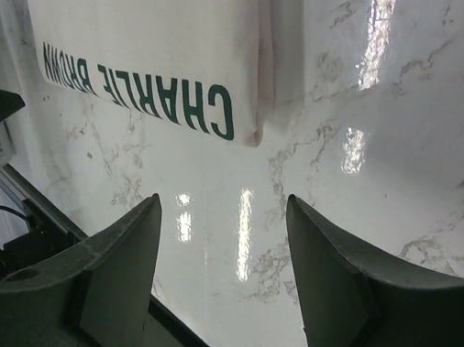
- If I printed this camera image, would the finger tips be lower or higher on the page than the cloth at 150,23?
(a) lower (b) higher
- (a) lower
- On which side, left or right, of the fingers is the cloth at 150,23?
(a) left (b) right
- (a) left
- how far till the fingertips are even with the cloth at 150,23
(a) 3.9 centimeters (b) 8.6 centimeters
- (b) 8.6 centimeters
